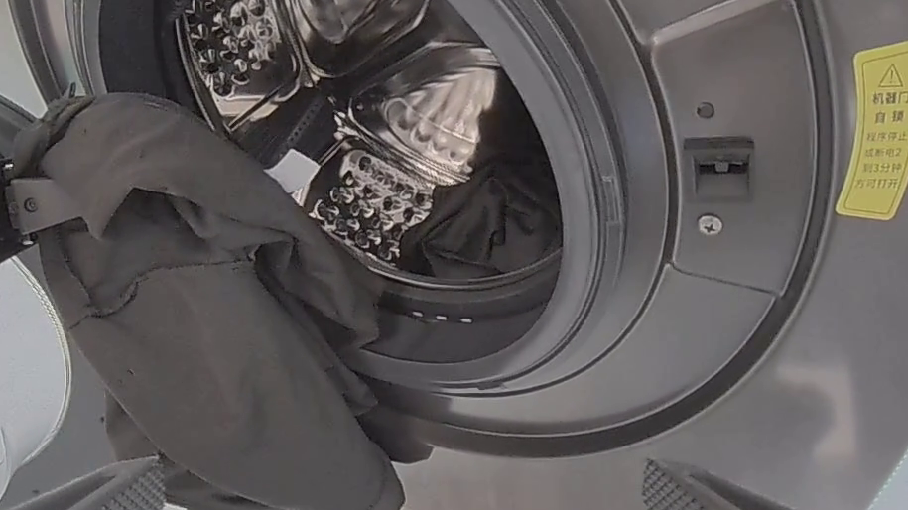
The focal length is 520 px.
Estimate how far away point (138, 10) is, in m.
0.274
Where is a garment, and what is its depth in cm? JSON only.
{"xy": [213, 310], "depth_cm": 24.4}
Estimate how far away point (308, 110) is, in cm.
57.5
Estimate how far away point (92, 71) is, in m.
0.281
